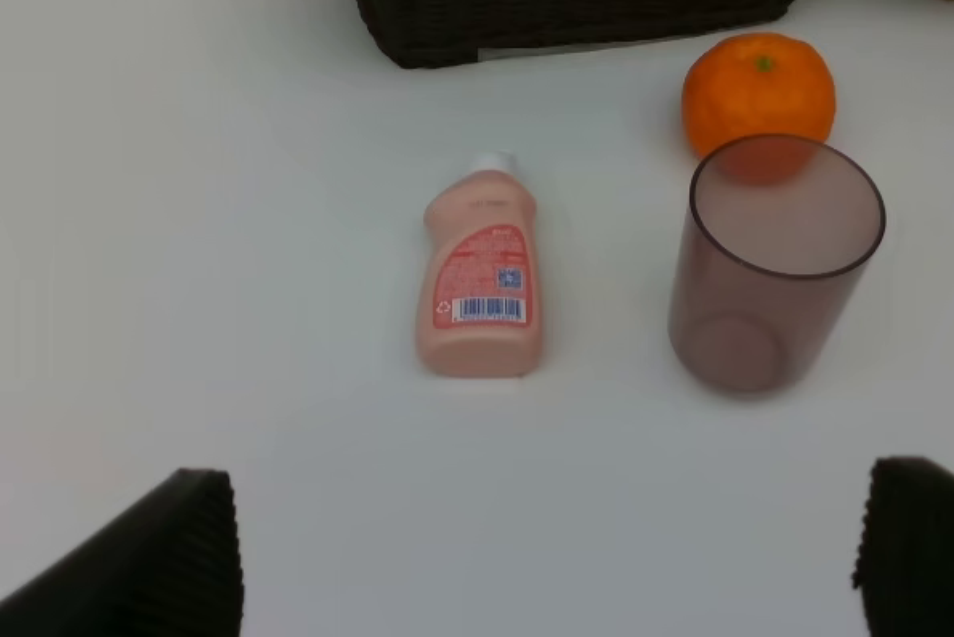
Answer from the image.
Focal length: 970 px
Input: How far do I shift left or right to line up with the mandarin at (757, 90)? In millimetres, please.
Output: 109 mm to the right
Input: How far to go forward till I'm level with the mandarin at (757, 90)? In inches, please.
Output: around 13.8 in
